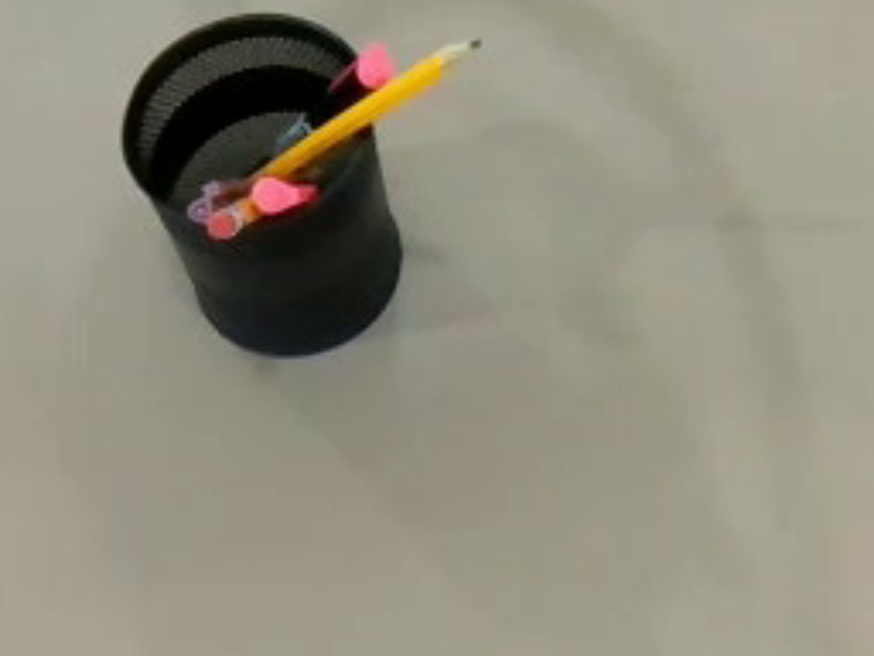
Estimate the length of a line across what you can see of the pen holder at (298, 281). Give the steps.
Real size ≈ 12.4 cm
Edge pixels: (218, 21), (301, 353)
Size in pixels = √((301 - 218)² + (353 - 21)²) = 342 px
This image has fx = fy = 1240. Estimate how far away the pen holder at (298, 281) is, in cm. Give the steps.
Distance from the camera = focal length · real size / size in pixels = 1240 · 12.4 / 342 = 45.0 cm
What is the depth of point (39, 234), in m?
0.501
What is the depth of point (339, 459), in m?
0.446
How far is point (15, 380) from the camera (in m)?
0.476
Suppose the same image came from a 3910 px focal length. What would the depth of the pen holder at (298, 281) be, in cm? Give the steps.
Distance from the camera = focal length · real size / size in pixels = 3910 · 12.4 / 342 = 141.8 cm
